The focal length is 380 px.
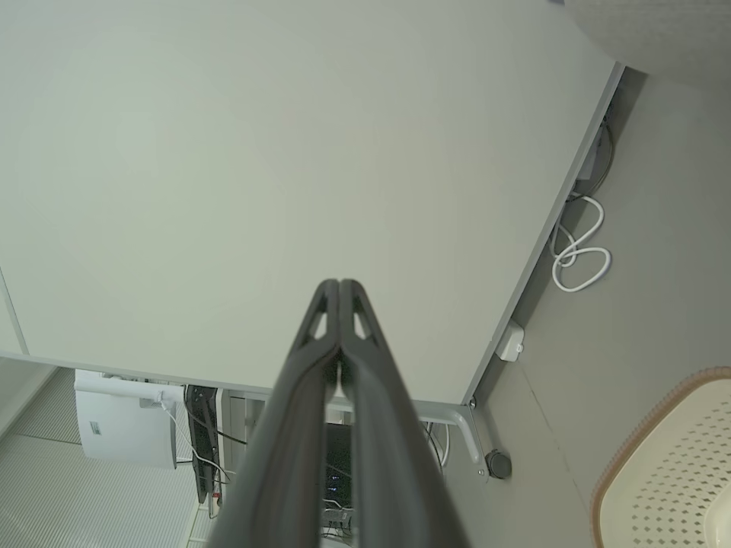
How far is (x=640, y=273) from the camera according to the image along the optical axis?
2.040 ft

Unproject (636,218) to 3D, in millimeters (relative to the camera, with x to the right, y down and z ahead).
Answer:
(459, -94, 641)

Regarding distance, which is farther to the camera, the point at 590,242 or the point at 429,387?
the point at 429,387

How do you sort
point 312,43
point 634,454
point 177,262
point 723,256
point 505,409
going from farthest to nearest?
point 505,409 → point 177,262 → point 312,43 → point 723,256 → point 634,454

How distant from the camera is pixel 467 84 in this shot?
2.044 feet

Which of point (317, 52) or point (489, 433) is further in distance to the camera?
point (489, 433)

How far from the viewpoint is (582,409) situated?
703 millimetres

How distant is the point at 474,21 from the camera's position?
0.577 meters

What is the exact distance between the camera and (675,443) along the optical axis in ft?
1.319

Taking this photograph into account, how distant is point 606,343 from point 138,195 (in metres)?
0.909

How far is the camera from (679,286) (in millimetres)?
551

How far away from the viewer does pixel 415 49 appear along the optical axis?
59.2 cm

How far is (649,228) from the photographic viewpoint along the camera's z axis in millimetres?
614

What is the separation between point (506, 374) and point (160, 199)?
0.910 metres

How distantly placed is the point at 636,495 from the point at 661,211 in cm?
42.0

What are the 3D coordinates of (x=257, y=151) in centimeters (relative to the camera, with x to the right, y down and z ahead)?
(-19.7, -22.2, 66.1)

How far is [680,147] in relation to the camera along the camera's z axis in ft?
1.885

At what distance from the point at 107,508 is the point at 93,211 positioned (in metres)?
2.324

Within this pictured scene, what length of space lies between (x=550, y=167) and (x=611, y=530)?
571 mm

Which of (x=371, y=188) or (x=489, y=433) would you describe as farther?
(x=489, y=433)

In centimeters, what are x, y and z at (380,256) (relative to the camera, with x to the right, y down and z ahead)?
(2.9, -3.8, 78.7)

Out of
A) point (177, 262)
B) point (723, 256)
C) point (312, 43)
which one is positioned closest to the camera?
point (723, 256)

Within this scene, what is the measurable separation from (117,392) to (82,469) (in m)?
1.772
